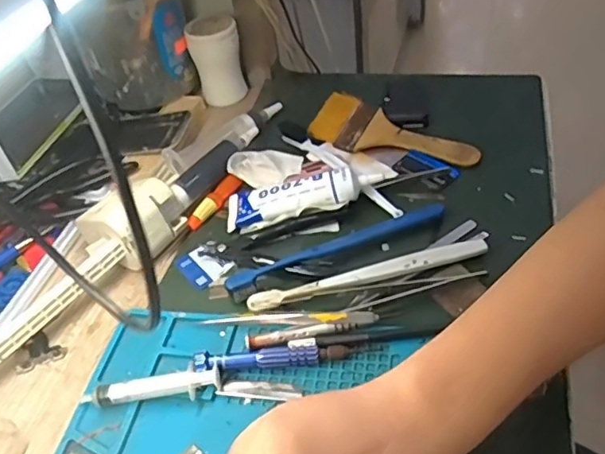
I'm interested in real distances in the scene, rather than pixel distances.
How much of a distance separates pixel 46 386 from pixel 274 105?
1.117ft

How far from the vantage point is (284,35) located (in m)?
0.612

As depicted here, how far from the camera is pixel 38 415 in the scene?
1.283 feet

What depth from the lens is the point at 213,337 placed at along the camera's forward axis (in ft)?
1.355

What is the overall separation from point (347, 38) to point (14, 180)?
820 mm

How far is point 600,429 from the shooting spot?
3.492 feet

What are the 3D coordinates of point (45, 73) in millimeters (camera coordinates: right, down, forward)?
(-305, -182, 718)

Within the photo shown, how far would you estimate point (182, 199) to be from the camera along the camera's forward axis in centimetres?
49.3

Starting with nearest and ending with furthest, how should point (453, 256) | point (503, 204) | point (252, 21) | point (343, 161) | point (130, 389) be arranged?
point (130, 389) < point (453, 256) < point (503, 204) < point (343, 161) < point (252, 21)

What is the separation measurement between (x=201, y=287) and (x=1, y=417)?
0.159 m

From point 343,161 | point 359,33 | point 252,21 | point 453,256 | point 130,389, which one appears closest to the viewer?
point 130,389

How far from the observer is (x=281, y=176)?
53.0 centimetres

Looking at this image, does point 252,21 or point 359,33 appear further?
point 359,33

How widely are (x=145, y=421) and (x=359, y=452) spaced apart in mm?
167

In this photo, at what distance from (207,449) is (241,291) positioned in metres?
0.120

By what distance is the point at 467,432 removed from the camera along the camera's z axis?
0.278 metres

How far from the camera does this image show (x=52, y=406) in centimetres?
39.5

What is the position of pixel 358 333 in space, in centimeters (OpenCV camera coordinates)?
(3.8, 7.3, 39.4)

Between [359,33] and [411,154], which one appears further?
[359,33]

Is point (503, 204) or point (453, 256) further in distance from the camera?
point (503, 204)

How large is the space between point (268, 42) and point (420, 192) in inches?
10.27

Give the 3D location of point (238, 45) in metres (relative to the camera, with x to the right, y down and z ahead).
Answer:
(-0.067, -0.192, 0.633)

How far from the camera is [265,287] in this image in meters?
0.451
